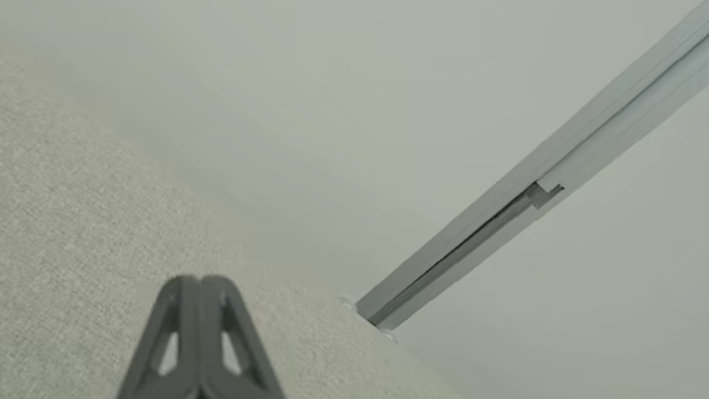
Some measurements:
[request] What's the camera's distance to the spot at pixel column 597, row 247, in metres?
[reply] 0.79 metres, roughly.
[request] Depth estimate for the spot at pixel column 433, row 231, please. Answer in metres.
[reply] I'd estimate 0.77 metres.
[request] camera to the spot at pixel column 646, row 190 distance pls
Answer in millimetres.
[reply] That's 759 millimetres.
